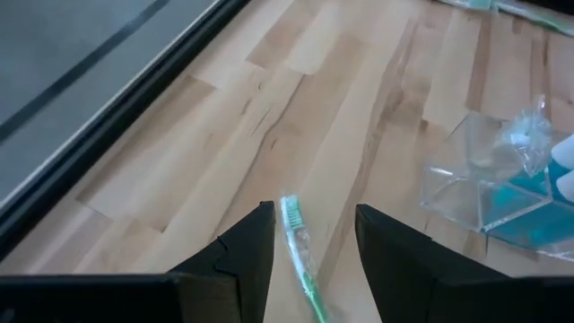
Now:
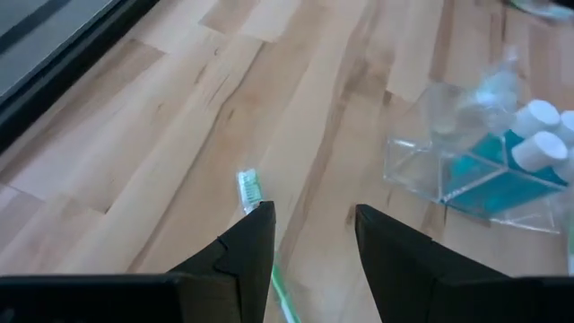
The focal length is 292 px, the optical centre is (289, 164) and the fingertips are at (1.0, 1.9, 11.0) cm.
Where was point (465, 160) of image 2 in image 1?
[505, 189]
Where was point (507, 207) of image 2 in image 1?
[554, 240]
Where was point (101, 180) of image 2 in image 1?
[159, 203]
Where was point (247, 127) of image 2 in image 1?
[288, 155]
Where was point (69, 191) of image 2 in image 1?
[133, 212]
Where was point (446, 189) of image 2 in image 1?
[486, 219]
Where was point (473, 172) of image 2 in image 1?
[515, 202]
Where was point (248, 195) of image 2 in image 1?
[290, 219]
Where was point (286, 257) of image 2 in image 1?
[325, 282]
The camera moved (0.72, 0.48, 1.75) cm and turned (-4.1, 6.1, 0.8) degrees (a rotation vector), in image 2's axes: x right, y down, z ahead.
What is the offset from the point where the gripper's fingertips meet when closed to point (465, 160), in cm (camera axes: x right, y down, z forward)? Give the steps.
Same point in image 1: (505, 189)
Lens distortion: small
Without the rotation = (505, 189) rotated by (4.1, -6.1, -0.8) degrees = (460, 164)
Disparity in x = 460 - 465 = -5 px, too small to triangulate
Depth by eye: about 24.8 cm
Right of the camera: about 15.1 cm
Down from the camera: about -0.4 cm
Offset = (right, down, depth) - fingertips = (15.1, -0.4, 24.8) - (1.0, 1.9, 11.0) = (14.1, -2.3, 13.8) cm
Would the fingertips close on that exact spot? no
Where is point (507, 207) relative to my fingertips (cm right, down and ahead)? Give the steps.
Same point in image 1: (554, 240)
Lens distortion: small
Without the rotation = (554, 240) rotated by (4.1, -6.1, -0.8) degrees = (500, 210)
Disparity in x = 500 - 507 = -7 px, too small to triangulate
Depth by eye: about 24.8 cm
Right of the camera: about 18.8 cm
Down from the camera: about 3.7 cm
Offset = (right, down, depth) - fingertips = (18.8, 3.7, 24.8) - (1.0, 1.9, 11.0) = (17.8, 1.8, 13.8) cm
Would the fingertips close on that exact spot? no
